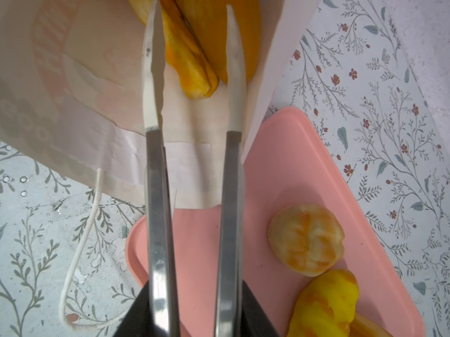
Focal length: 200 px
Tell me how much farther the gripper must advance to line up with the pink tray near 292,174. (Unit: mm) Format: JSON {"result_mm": 172}
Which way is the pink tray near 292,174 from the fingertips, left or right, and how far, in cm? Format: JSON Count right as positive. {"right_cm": 12.6}
